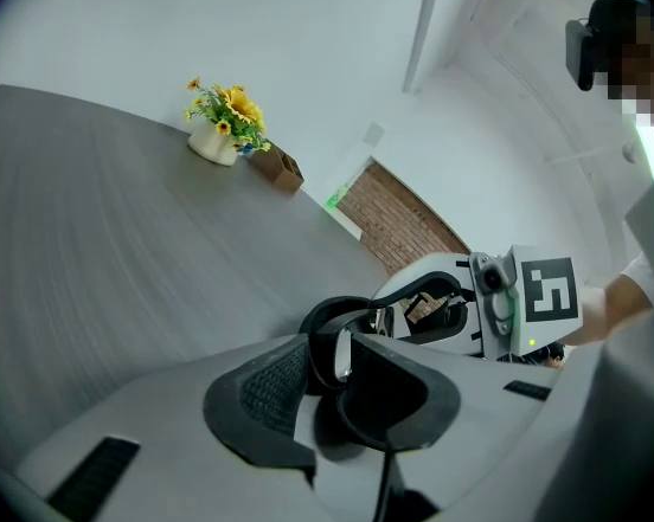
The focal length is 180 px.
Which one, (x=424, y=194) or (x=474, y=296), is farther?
(x=424, y=194)

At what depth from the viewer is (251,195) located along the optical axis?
1.213 feet

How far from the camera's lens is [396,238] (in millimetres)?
1954

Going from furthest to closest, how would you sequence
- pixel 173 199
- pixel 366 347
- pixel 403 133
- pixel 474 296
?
pixel 403 133 > pixel 173 199 > pixel 474 296 > pixel 366 347

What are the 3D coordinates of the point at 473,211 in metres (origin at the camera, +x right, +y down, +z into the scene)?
(1.565, -0.512, 1.564)

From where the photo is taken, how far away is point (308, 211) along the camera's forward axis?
66.4cm

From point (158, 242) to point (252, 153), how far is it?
66.0 centimetres

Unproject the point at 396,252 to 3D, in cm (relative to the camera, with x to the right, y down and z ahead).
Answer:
(79.8, -9.1, 199.1)

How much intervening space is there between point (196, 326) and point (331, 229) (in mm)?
641

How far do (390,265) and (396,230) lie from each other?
420mm

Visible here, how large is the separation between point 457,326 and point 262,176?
25.95 inches

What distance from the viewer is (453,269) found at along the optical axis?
16.2 cm

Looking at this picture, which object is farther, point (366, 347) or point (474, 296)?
point (474, 296)

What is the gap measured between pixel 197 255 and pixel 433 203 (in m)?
2.009

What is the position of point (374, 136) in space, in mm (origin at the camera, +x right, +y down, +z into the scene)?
(466, -1194, 1474)

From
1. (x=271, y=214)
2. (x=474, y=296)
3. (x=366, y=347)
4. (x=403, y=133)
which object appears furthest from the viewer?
(x=403, y=133)

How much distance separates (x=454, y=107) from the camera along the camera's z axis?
1.299 m

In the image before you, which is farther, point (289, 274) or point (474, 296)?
point (289, 274)

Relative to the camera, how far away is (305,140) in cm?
84.2

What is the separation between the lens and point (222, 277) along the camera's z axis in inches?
6.09

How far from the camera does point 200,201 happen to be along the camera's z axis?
0.694 ft

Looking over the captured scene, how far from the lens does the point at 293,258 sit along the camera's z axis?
0.948 feet

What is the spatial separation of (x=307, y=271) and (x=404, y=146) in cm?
191.6
